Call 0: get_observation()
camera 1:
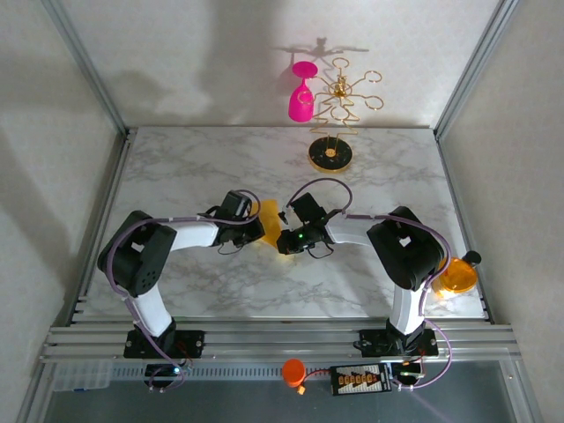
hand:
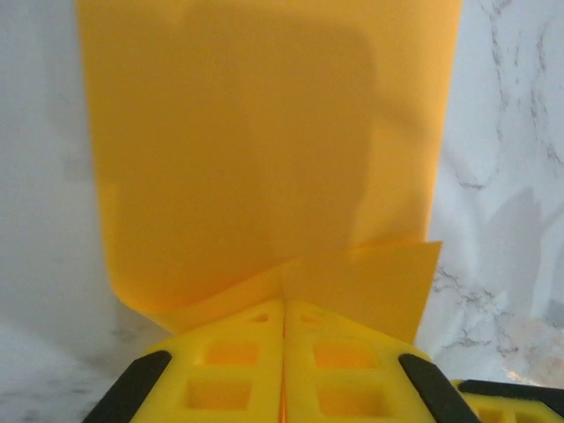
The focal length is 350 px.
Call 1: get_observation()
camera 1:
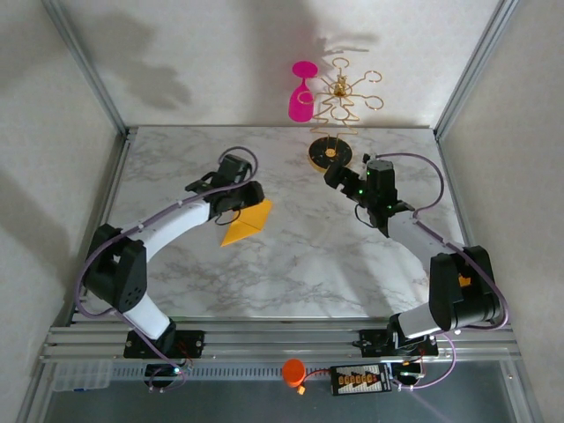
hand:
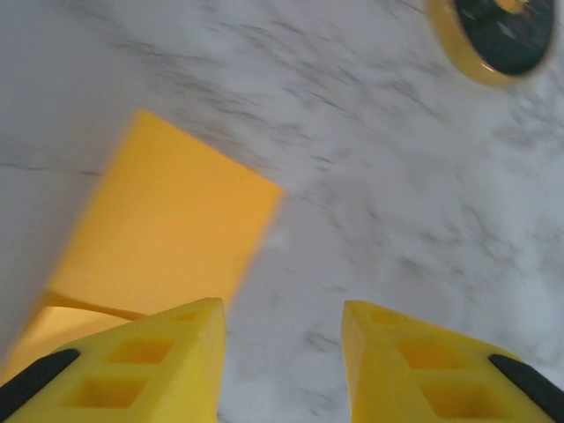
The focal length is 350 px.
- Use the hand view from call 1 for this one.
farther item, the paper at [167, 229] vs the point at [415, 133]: The point at [415, 133].
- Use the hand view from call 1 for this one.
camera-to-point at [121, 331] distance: 0.071 metres.
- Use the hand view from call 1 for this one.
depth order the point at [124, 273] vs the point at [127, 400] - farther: The point at [124, 273].
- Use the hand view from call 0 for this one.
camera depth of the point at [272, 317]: 0.079 metres.
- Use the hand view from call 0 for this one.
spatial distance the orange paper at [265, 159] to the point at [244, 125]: 0.009 metres.
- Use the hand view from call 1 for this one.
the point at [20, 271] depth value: 0.173 metres.
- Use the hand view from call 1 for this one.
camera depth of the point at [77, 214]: 0.184 metres.
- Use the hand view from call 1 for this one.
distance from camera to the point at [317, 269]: 0.240 metres.
